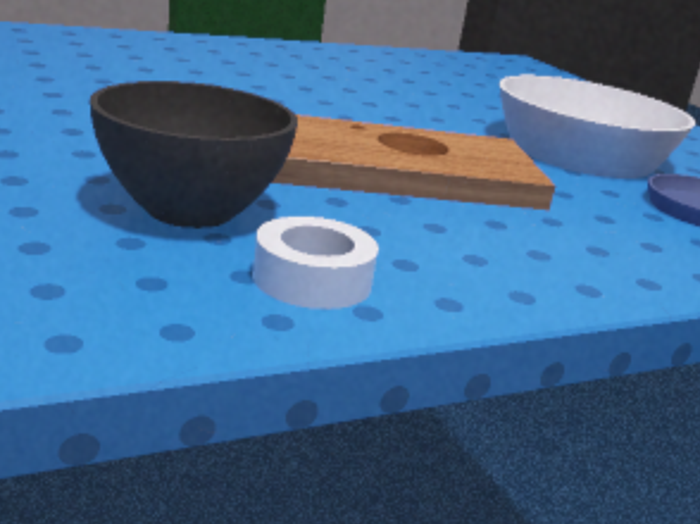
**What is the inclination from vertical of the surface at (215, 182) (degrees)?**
22

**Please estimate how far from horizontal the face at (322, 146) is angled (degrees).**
0

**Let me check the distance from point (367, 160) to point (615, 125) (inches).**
7

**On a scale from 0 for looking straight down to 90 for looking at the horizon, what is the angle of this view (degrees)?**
66

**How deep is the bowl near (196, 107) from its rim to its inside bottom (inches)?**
2

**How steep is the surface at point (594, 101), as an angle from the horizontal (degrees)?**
68

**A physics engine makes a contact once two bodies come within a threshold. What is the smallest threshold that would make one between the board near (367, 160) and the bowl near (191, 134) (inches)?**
1

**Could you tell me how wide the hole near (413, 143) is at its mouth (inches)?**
2

